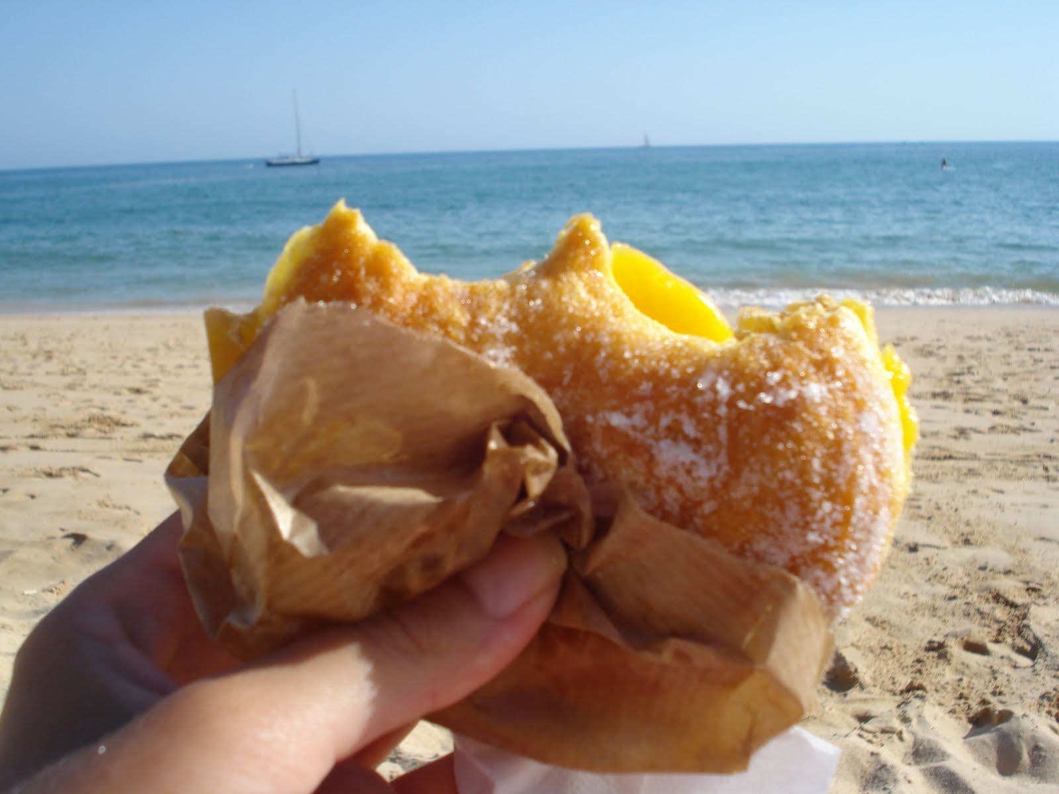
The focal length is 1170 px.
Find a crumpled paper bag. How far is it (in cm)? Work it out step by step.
Pixel: (431, 497)
Edges: (214, 412), (802, 714)
Size in pixels = sqrt((802 - 214)^2 + (714 - 412)^2) = 661 px
Physical size: about 10.1 cm
Distance from the camera = focal length * physical size / size in pixels = 1170 * 10.1 / 661 = 17.9 cm
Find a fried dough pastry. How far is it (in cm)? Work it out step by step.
Pixel: (662, 388)
Edges: (286, 245), (905, 488)
Size in pixels = sqrt((905 - 286)^2 + (488 - 245)^2) = 665 px
Physical size: about 10.4 cm
Distance from the camera = focal length * physical size / size in pixels = 1170 * 10.4 / 665 = 18.3 cm
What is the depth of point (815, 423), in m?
0.177
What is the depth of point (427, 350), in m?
0.171
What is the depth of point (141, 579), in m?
0.231
